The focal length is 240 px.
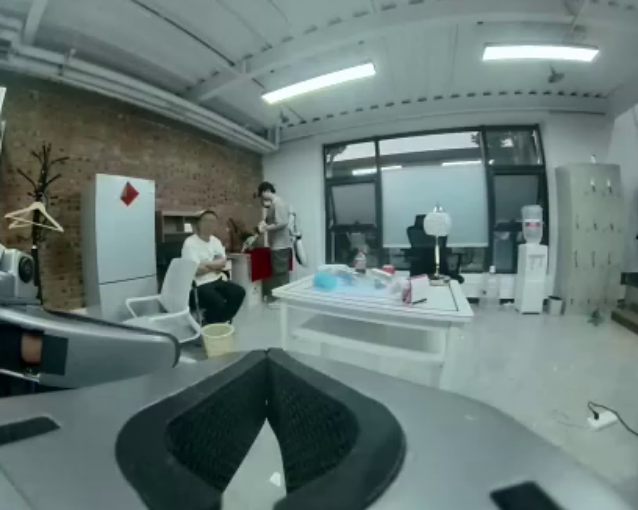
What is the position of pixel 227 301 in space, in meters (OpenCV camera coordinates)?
(-0.848, 0.450, 2.106)

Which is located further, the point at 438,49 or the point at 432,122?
the point at 432,122

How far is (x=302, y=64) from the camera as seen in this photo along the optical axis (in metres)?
2.168

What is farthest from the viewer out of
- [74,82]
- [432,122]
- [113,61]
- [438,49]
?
[432,122]

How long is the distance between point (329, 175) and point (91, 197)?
353.7cm

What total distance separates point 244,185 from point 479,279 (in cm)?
382.4

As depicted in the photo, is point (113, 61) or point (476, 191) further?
point (476, 191)

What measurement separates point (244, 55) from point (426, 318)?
9.006 ft

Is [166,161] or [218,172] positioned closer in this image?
[166,161]

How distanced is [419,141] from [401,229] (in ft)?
4.653

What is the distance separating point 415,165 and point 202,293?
3.520 m

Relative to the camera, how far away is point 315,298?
3.242 feet

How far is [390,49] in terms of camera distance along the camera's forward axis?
1.962m

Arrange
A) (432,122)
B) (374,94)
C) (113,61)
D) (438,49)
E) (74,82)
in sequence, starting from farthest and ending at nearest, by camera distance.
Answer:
(432,122) > (374,94) > (438,49) > (113,61) > (74,82)

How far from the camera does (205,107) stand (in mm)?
2754

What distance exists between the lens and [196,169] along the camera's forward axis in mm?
2733

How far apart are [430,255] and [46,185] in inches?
150.48

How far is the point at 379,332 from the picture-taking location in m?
1.130

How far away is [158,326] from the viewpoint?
121.3 cm

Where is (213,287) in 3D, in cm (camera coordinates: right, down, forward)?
(-96.0, 31.1, 202.9)

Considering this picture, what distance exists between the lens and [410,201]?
367.6 centimetres

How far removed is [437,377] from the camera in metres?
1.488

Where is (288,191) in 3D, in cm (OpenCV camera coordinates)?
(-52.2, -113.1, 410.4)
